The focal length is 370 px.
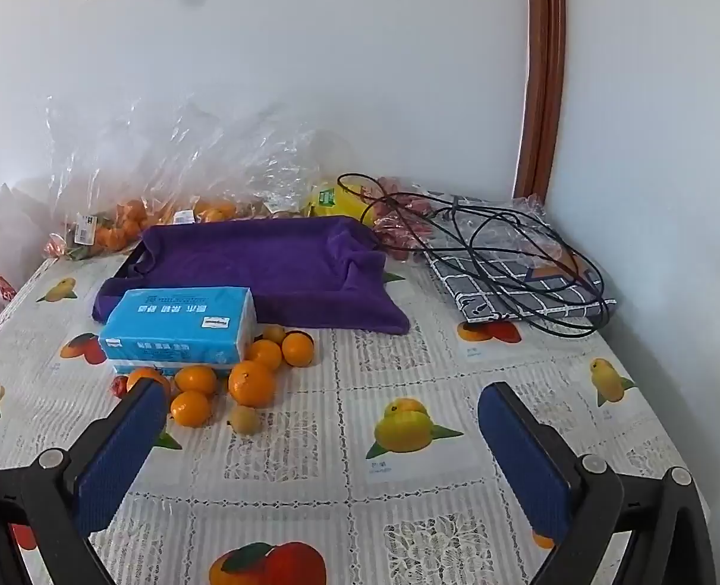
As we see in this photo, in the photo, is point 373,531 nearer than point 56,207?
Yes

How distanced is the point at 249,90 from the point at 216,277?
0.325 meters

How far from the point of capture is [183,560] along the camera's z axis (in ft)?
0.639

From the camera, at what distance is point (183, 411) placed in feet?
0.939

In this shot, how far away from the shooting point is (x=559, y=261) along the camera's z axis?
520 millimetres

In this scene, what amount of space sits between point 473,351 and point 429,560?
23.0 centimetres

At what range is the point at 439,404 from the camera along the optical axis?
0.335m

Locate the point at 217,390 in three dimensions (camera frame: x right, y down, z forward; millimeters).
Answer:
(-139, 99, 336)

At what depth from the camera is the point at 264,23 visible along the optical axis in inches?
19.23

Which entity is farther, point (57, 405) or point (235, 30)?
point (235, 30)

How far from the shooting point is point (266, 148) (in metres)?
0.558

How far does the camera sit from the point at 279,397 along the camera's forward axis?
0.336 m

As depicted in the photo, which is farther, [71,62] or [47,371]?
[71,62]

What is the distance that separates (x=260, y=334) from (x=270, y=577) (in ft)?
0.866

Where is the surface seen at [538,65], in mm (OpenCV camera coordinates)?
(356, -422, 543)

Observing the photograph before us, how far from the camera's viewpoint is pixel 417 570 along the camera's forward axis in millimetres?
206

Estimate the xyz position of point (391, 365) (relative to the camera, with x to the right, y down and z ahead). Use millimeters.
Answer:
(33, 76, 375)

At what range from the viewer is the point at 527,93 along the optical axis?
606 mm

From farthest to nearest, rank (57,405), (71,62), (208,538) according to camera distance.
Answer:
(71,62) → (57,405) → (208,538)

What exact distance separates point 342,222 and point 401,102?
266mm

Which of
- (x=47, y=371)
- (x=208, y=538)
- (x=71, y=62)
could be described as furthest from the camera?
(x=71, y=62)

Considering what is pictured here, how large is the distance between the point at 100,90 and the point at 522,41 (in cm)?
82.0

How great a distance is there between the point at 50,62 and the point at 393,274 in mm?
784
